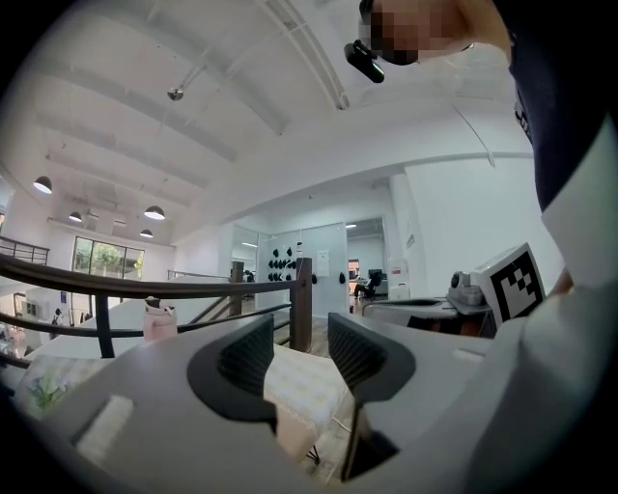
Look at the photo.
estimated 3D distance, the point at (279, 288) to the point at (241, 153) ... 11.1 ft.
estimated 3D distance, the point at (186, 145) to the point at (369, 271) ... 25.0 ft.
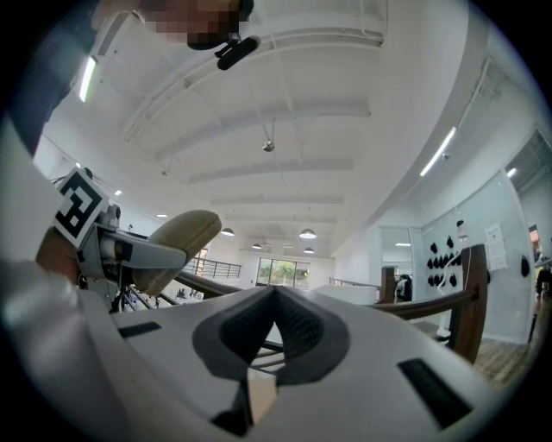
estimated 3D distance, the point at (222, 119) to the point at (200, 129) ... 2.3 ft.
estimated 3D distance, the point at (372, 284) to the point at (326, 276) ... 13.3 ft.
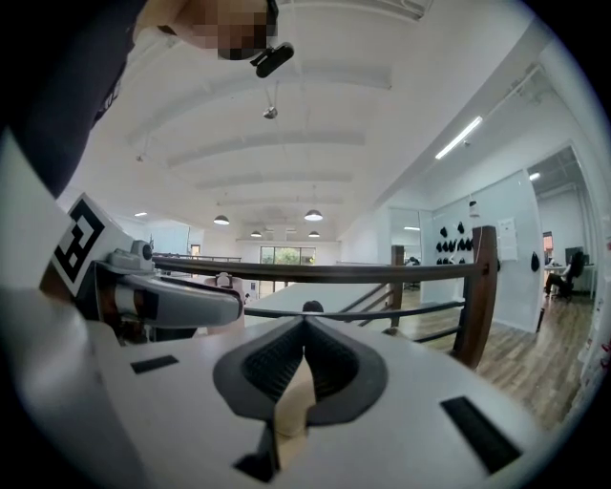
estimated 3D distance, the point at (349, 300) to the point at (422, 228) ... 9.7 ft.
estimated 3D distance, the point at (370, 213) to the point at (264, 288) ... 23.9 ft.
